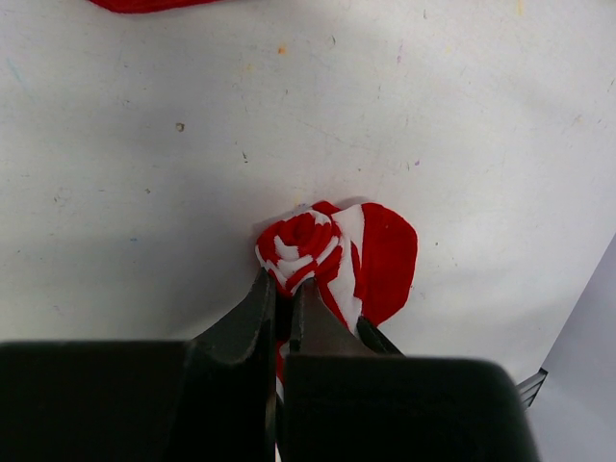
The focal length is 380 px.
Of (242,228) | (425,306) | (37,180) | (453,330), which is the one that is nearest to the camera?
(37,180)

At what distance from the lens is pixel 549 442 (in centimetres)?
62.0

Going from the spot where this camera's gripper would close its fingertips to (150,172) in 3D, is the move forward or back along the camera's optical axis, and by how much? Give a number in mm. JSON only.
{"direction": "back", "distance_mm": 30}

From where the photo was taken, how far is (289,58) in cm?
13.0

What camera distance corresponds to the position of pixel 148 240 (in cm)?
12.8

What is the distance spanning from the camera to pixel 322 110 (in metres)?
0.147

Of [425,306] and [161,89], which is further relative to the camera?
[425,306]

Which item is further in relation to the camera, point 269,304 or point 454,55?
point 454,55

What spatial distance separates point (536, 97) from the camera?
0.237m

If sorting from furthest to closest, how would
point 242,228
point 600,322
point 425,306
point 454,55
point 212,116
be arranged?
point 600,322
point 425,306
point 454,55
point 242,228
point 212,116

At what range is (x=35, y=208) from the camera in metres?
0.105

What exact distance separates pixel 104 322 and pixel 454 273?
22.7 centimetres

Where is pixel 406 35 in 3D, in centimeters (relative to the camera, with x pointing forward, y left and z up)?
(15.6, -4.2, 8.3)

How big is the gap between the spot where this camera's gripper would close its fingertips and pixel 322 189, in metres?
0.042

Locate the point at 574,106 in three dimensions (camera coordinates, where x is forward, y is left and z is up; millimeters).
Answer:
(272, -195, 93)

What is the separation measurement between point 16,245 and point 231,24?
0.297 feet

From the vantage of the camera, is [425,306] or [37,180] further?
[425,306]

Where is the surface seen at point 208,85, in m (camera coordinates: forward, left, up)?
(0.118, 0.031, 0.047)

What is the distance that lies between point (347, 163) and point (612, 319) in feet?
1.956

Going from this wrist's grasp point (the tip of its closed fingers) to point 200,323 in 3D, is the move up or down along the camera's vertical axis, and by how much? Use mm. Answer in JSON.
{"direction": "down", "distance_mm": 20}

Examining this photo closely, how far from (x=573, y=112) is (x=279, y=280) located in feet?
0.899

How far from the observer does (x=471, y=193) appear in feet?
0.781

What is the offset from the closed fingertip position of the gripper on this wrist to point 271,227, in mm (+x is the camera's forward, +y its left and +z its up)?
(2, 8, 20)

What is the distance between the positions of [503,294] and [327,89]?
0.946ft

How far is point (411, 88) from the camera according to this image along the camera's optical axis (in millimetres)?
170

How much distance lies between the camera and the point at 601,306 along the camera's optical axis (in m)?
0.558

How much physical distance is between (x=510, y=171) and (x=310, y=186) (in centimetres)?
17.1
